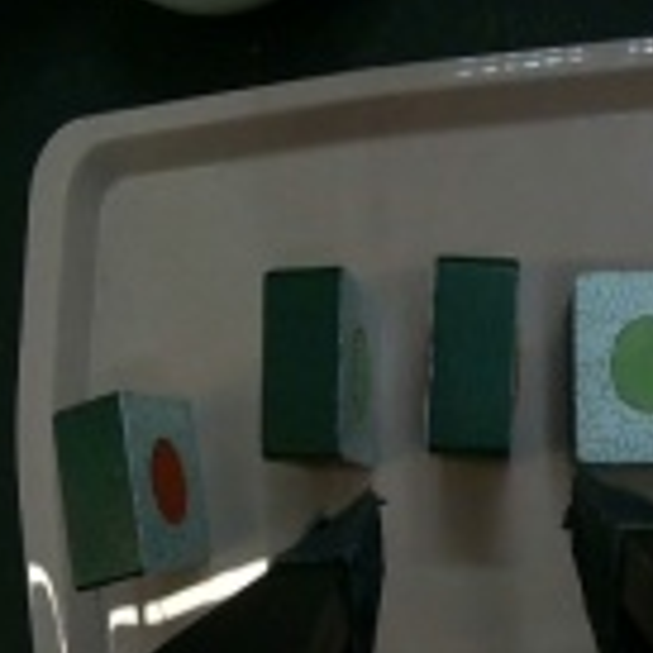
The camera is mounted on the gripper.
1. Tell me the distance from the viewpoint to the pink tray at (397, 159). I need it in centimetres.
22.1 cm
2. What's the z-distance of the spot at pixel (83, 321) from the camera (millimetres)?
239 mm
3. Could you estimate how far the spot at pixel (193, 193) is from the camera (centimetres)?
23.7 cm
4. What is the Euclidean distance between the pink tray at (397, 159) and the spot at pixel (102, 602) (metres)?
0.130 m
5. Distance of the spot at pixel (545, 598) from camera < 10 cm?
no
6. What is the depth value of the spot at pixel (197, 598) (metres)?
0.218 m
